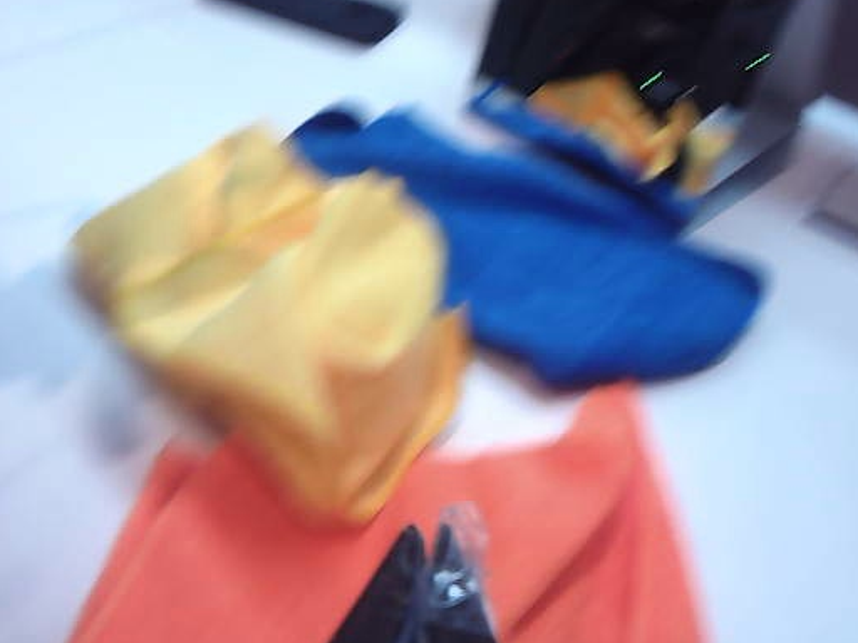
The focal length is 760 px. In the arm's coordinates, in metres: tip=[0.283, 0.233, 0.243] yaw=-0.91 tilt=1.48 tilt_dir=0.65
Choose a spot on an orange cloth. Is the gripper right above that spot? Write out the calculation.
Orange cloth: at (545, 546)
Spot straight below the gripper: below the image
Error right in the image ≈ 0.045 m
Error up in the image ≈ 0.105 m
Image right, in the arm's axes = (cos(yaw), sin(yaw)) = (cos(-0.91), sin(-0.91)) = (0.614, -0.790)
Image up, in the arm's axes = (-sin(yaw), cos(yaw)) = (0.790, 0.614)
Move = error right × image right + error up × image up = 0.045 × (0.614, -0.790) + 0.105 × (0.790, 0.614) = (0.111, 0.029) m
New position = tip + move = (0.283, 0.233) + (0.111, 0.029) = (0.394, 0.262) m
Length of the move = √(0.111² + 0.029²) = 0.115 m
Lined up (within 0.02 m)? 0.115 ≥ 0.02, so no
